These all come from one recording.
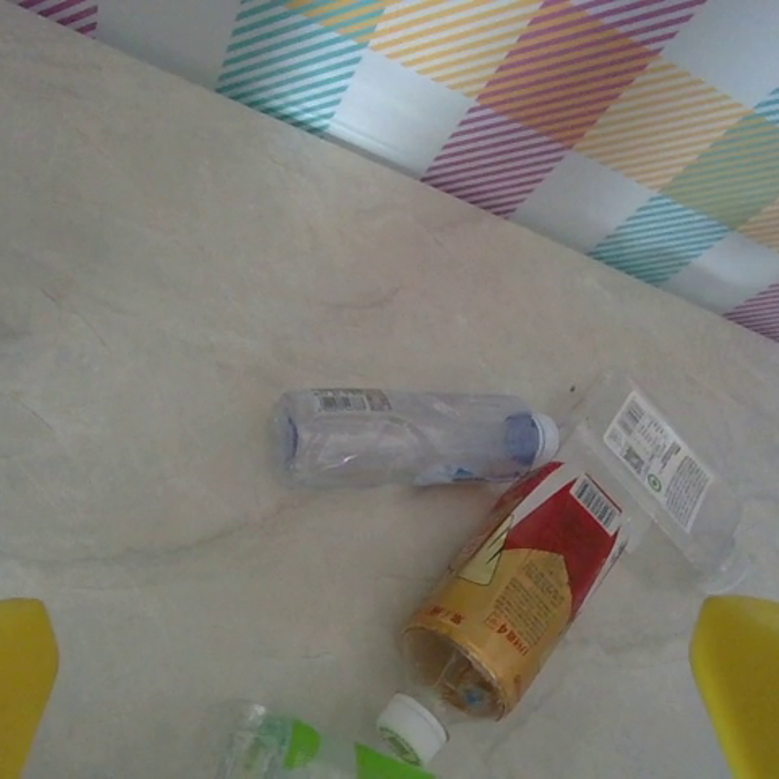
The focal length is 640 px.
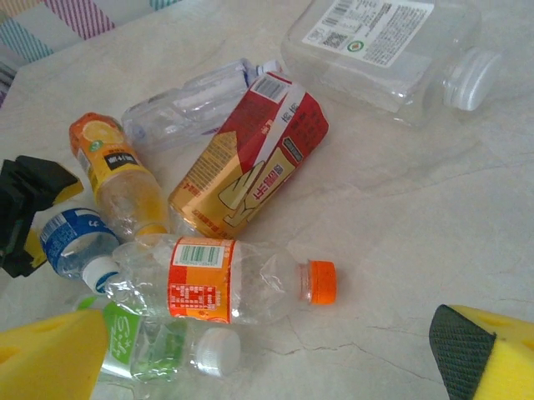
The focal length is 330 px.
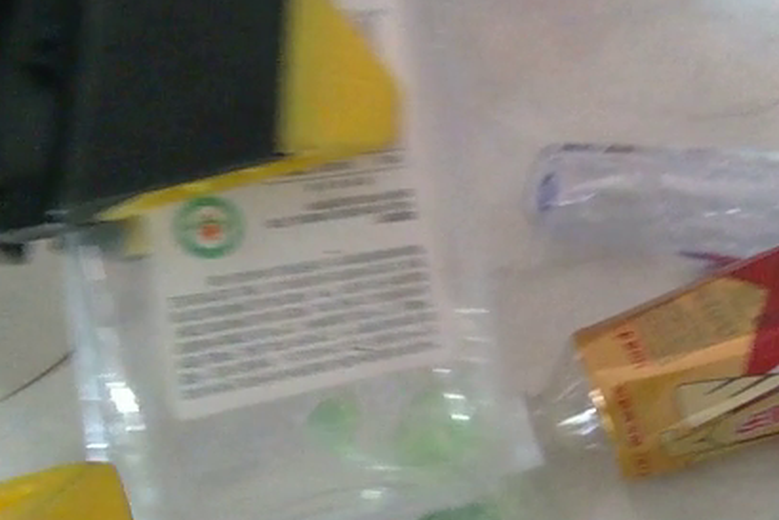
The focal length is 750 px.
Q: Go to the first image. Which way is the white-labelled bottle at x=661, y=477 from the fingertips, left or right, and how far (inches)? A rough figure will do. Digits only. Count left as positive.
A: -8
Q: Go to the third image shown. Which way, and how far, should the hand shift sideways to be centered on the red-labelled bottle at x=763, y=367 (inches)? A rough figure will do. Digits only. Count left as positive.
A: -4
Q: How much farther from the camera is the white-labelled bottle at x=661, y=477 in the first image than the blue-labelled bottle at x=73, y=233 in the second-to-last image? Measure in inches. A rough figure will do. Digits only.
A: 4
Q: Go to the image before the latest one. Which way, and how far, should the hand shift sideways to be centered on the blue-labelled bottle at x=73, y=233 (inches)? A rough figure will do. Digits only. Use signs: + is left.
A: 7
